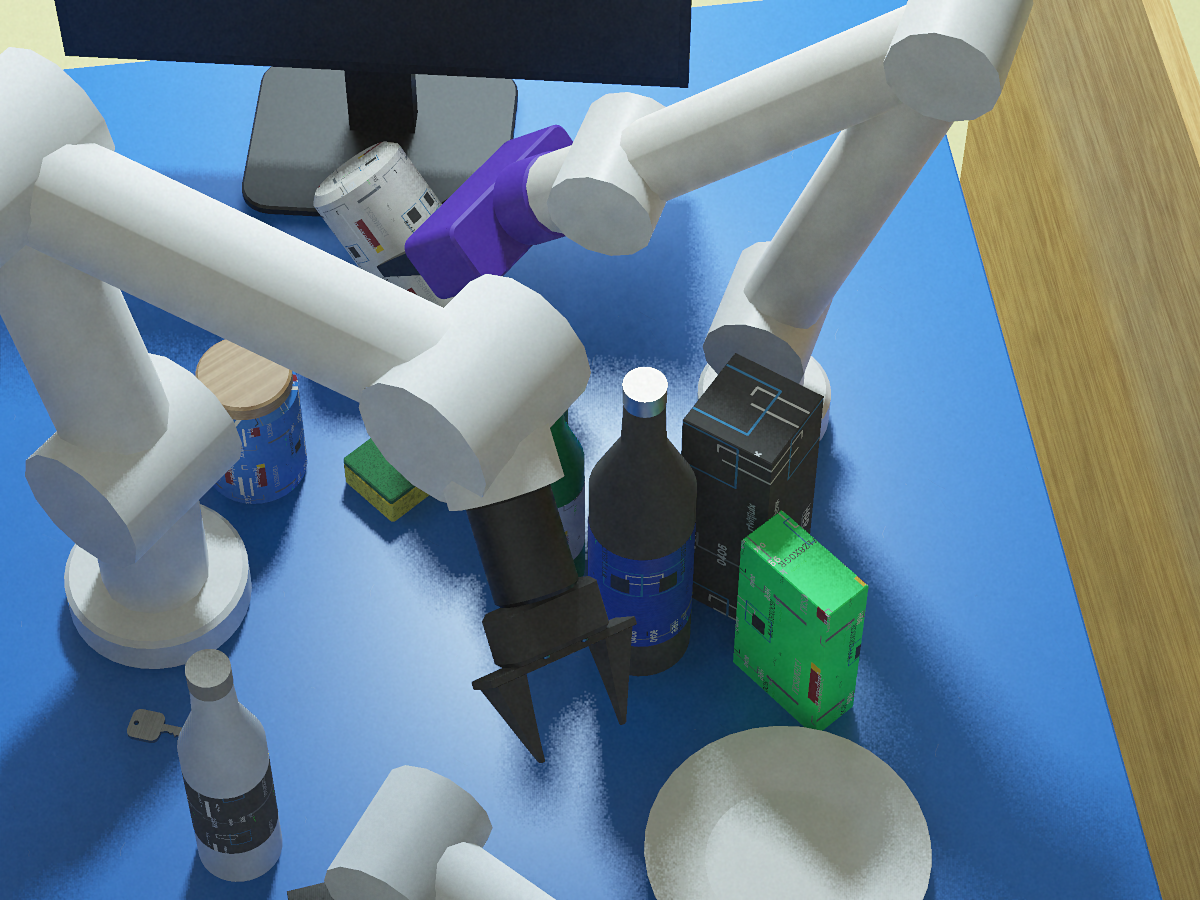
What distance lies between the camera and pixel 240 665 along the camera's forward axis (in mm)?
2262

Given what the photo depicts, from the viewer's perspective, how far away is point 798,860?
2.160 metres

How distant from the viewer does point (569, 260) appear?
249.8 centimetres

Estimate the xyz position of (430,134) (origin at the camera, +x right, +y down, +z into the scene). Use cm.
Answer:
(-14.2, -26.5, 256.8)

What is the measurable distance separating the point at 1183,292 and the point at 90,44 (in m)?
0.911

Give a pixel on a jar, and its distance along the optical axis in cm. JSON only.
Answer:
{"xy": [257, 422], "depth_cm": 226.8}

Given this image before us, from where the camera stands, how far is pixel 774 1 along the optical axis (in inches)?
105.40

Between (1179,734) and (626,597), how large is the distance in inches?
18.83

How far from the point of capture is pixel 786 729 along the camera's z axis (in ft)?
7.233

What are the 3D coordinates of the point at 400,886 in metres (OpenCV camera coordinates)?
(-0.103, 0.224, 1.572)

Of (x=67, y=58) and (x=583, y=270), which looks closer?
(x=583, y=270)

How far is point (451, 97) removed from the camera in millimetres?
2593

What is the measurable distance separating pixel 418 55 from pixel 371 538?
41.5cm

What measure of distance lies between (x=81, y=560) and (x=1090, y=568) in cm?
85.7

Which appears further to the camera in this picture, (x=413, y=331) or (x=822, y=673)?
(x=822, y=673)

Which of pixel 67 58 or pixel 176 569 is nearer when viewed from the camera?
pixel 176 569

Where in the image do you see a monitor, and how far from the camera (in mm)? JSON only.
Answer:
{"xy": [387, 71], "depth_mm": 2497}

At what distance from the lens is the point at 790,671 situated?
86.45 inches

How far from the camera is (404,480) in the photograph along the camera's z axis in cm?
232.7
